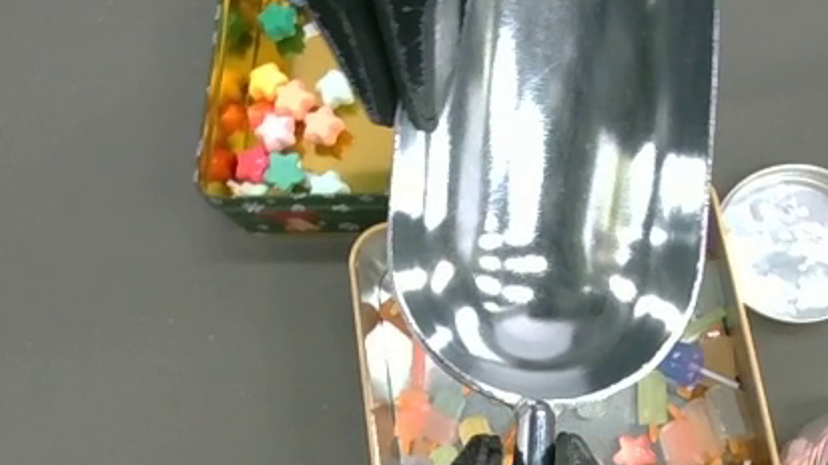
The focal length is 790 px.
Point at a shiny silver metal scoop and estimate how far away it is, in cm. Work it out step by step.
Position in the image: (548, 209)
Edges: (414, 325), (675, 341)
Span in the image = √((675 − 414)² + (341 − 325)²) = 261 px
Actual span ≈ 4.8 cm
Depth = focal length × actual span / span in the image = 790 × 4.8 / 261 = 14.5 cm
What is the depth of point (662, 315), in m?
0.145
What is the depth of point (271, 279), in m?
0.450
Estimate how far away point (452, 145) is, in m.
0.149
